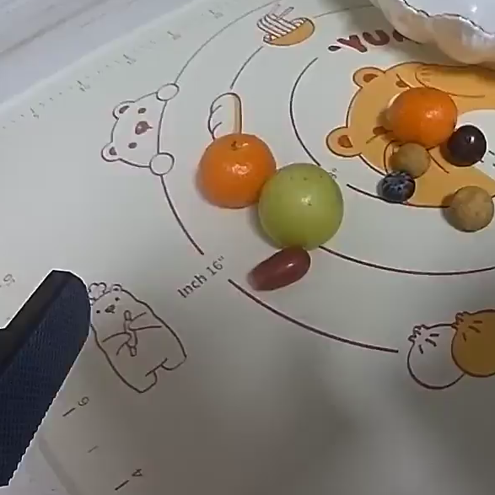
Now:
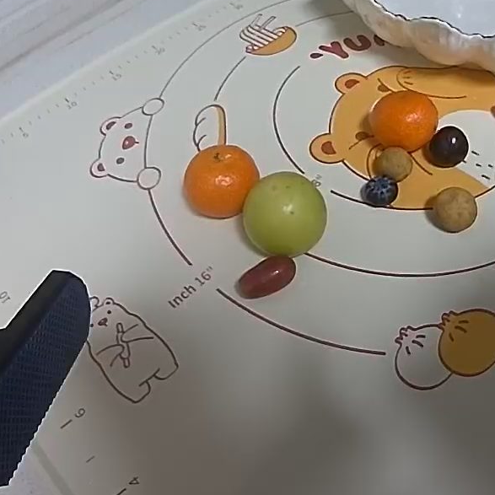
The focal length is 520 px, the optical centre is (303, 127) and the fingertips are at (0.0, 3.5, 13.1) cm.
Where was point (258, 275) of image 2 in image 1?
[272, 267]
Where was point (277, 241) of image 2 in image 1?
[292, 233]
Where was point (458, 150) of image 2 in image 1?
[475, 149]
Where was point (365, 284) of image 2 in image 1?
[379, 280]
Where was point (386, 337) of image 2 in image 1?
[399, 335]
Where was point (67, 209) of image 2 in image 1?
[77, 193]
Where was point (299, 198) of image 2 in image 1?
[317, 190]
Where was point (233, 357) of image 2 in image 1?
[242, 349]
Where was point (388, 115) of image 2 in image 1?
[407, 110]
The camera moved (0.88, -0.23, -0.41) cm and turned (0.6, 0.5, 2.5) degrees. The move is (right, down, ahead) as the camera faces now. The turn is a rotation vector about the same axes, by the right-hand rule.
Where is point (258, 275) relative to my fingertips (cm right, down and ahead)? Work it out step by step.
Same point in image 1: (272, 267)
Lens distortion: small
Without the rotation = (272, 267) rotated by (-0.6, -0.5, -2.5) degrees = (274, 274)
Parallax in x = 274 − 258 = 16 px
Pixels from centre = 274 − 303 = -29 px
Depth = (focal length × move right − pixels from centre × move ahead) / parallax = (520 × 0.88 − (-29) × (-0.41)) / 16 = (457.6 − 11.89) / 16 = 445.71 / 16 = 27.9 cm
Right of the camera ≈ -2.4 cm
Down from the camera ≈ 8.2 cm
From the fingertips = (right, down, depth) − fingertips = (-2.4, 8.2, 27.9) − (0.0, 3.5, 13.1) = (-2.4, 4.7, 14.8) cm
Between the fingers? no
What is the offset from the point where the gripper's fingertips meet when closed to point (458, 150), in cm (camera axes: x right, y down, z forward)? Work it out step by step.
Same point in image 1: (475, 149)
Lens distortion: too large to triangulate
Depth by eye ≈ 33.8 cm
Right of the camera ≈ 10.4 cm
Down from the camera ≈ 1.5 cm
From the fingertips = (right, down, depth) − fingertips = (10.4, 1.5, 33.8) − (0.0, 3.5, 13.1) = (10.4, -2.0, 20.7) cm
Between the fingers? no
